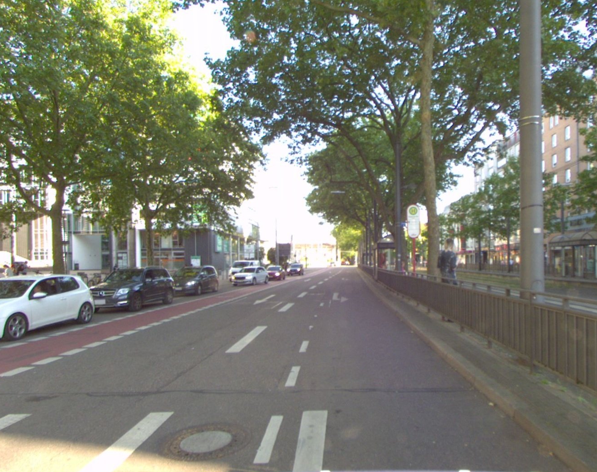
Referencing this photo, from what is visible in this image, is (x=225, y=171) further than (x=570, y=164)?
No

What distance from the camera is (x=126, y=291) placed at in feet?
48.1

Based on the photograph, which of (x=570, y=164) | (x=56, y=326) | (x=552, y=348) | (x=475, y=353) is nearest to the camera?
(x=552, y=348)

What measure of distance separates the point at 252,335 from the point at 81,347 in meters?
3.61

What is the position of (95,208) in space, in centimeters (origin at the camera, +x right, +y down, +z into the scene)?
(-1586, -204, 3367)

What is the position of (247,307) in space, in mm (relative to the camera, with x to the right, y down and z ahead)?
(-1934, 2797, 15902)

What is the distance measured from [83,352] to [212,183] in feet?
73.0

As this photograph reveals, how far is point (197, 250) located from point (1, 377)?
2143 inches

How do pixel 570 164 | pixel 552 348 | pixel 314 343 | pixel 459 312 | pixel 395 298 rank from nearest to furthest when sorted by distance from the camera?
pixel 552 348 < pixel 459 312 < pixel 314 343 < pixel 395 298 < pixel 570 164

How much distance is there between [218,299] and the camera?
20.2 m

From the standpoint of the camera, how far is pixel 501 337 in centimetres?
548

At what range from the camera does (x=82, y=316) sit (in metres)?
12.0

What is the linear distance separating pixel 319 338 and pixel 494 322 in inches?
159

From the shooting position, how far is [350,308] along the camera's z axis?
14301 mm

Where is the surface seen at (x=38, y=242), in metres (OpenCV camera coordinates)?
(-40.36, 1.19, 67.29)

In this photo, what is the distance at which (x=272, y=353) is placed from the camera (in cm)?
758

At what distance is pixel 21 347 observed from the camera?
934 cm

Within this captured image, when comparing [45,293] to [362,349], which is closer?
[362,349]

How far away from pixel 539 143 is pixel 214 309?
1304cm

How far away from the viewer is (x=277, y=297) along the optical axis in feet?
65.9

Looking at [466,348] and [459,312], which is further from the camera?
[459,312]

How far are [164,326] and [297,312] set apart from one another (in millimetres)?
4381

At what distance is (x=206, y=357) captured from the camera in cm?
750
